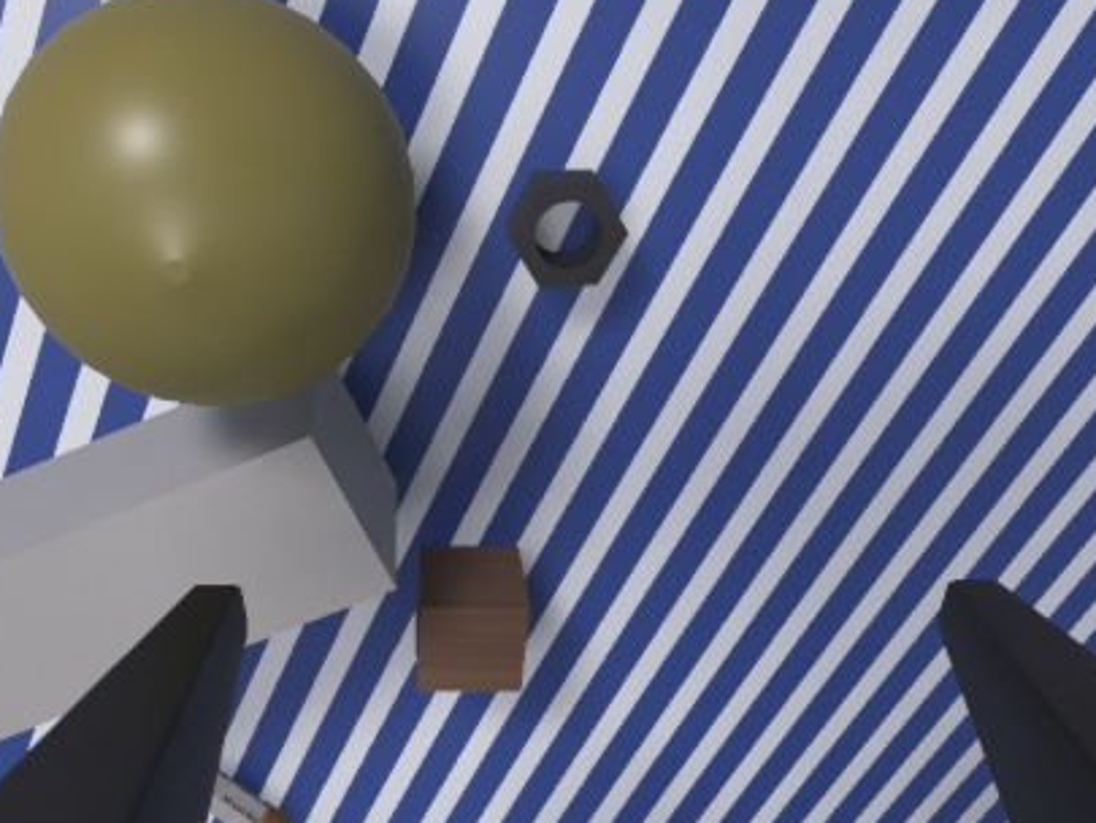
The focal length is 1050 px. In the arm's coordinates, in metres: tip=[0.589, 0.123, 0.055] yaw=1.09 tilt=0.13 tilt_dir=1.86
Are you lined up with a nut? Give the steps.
Nut: at (577, 258)
Spot straight below the gripper: (521, 336)
Gap right in the image ≈ 0.010 m
Gap up in the image ≈ 0.018 m
Image right, in the arm's axes = (cos(yaw), sin(yaw)) = (cos(1.09), sin(1.09)) = (0.462, 0.887)
Image up, in the arm's axes = (-sin(yaw), cos(yaw)) = (-0.887, 0.462)
Move = gap right × image right + gap up × image up = 0.010 × (0.462, 0.887) + 0.018 × (-0.887, 0.462) = (-0.011, 0.017) m
New position = tip + move = (0.589, 0.123) + (-0.011, 0.017) = (0.578, 0.140) m
Length of the move = √((-0.011)² + 0.017²) = 0.02025 m
Lined up (within 0.02 m)? 0.02025 ≥ 0.02, so no
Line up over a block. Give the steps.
Block: at (472, 621)
Spot straight below the gripper: (521, 336)
Gap right in the image ≈ -0.013 m
Gap up in the image ≈ -0.053 m
Image right, in the arm's axes = (cos(yaw), sin(yaw)) = (cos(1.09), sin(1.09)) = (0.462, 0.887)
Image up, in the arm's axes = (-sin(yaw), cos(yaw)) = (-0.887, 0.462)
Move = gap right × image right + gap up × image up = -0.013 × (0.462, 0.887) + (-0.053) × (-0.887, 0.462) = (0.041, -0.036) m
New position = tip + move = (0.589, 0.123) + (0.041, -0.036) = (0.630, 0.087) m
Length of the move = √(0.041² + (-0.036)²) = 0.055 m
Lined up already (within 0.02 m)? 0.055 ≥ 0.02, so no
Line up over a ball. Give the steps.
Ball: at (201, 196)
Spot straight below the gripper: (521, 336)
Gap right in the image ≈ -0.047 m
Gap up in the image ≈ 0.047 m
Image right, in the arm's axes = (cos(yaw), sin(yaw)) = (cos(1.09), sin(1.09)) = (0.462, 0.887)
Image up, in the arm's axes = (-sin(yaw), cos(yaw)) = (-0.887, 0.462)
Move = gap right × image right + gap up × image up = -0.047 × (0.462, 0.887) + 0.047 × (-0.887, 0.462) = (-0.063, -0.020) m
New position = tip + move = (0.589, 0.123) + (-0.063, -0.020) = (0.526, 0.103) m
Length of the move = √((-0.063)² + (-0.020)²) = 0.066 m
Lined up already (within 0.02 m)? 0.066 ≥ 0.02, so no
